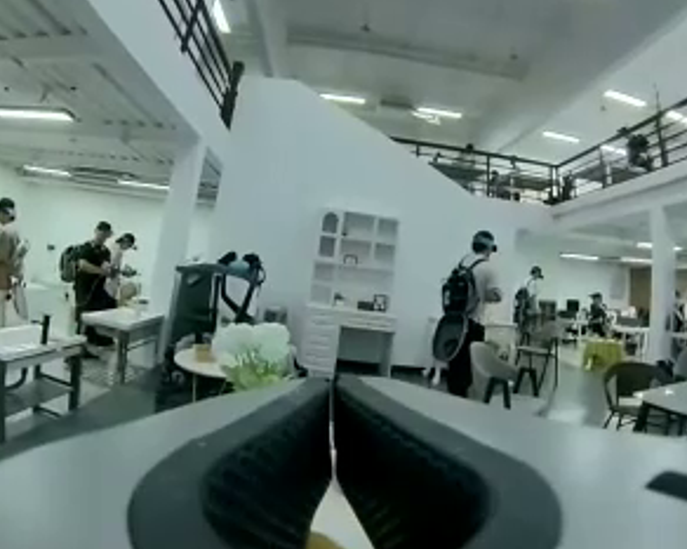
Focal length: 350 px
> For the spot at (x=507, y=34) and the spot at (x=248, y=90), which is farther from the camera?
spot at (x=507, y=34)
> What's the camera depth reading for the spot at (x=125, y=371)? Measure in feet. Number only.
8.8
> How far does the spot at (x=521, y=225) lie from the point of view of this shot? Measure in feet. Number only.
17.6
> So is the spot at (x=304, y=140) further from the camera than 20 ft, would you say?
No.
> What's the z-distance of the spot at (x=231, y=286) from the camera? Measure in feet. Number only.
9.7
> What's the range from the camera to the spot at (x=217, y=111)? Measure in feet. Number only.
11.8
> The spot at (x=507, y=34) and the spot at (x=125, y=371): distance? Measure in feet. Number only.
24.1
